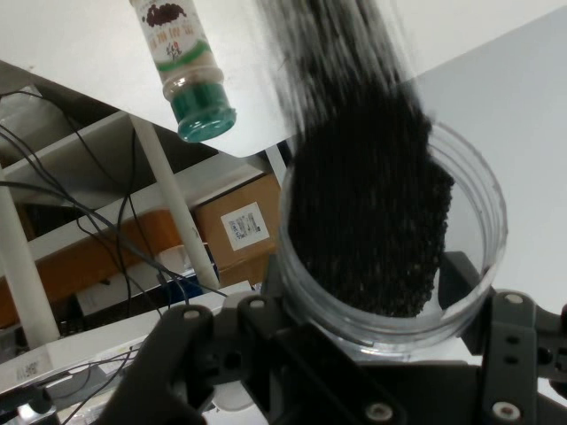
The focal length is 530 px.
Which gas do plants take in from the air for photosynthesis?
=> Carbon dioxide
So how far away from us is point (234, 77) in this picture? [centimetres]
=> 51.8 cm
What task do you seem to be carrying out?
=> I seem to be pouring dark grains out of a clear round container held in my gripper.
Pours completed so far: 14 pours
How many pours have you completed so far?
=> 14 pours
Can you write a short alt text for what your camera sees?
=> A robot gripper holds a clear container as a stream of black grains moves past its rim, with a green-capped bottle on a white surface nearby.
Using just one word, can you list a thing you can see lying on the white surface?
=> Bottle
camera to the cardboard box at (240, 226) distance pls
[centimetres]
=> 133.2 cm
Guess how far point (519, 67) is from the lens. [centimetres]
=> 86.5 cm
